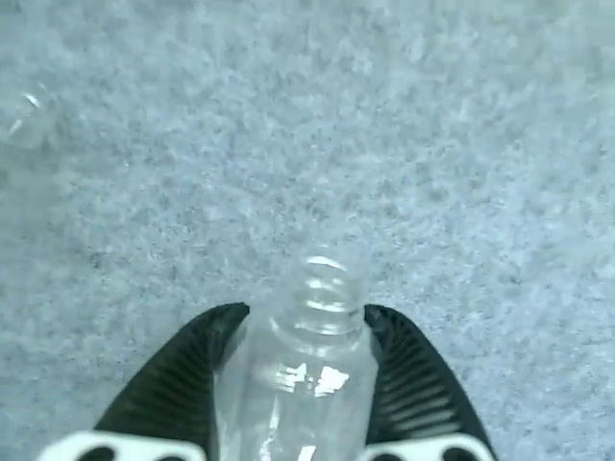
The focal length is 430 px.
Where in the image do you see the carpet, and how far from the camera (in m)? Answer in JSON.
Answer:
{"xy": [432, 145], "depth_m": 0.149}

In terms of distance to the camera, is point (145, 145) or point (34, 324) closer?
point (145, 145)

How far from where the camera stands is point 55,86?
0.452 feet

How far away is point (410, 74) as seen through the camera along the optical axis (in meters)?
0.140

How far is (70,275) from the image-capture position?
16.2cm

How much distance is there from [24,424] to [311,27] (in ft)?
0.654

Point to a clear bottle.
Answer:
[309, 370]

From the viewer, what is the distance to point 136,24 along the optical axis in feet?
0.434

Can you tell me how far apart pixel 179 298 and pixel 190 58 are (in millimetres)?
87

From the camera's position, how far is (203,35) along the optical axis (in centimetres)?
13.4

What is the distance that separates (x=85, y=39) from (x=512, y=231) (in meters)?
0.158

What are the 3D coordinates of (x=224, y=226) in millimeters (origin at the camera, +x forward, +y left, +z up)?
(157, 34, 2)

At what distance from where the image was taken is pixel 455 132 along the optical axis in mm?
148

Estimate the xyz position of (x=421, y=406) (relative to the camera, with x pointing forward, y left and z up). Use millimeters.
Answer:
(85, -20, -34)

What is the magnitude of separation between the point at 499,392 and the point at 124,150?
0.178m

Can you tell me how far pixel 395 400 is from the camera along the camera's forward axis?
0.288ft

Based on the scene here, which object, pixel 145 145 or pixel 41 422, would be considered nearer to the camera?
pixel 145 145

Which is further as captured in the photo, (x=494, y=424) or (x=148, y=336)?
(x=494, y=424)

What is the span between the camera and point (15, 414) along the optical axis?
0.184 meters
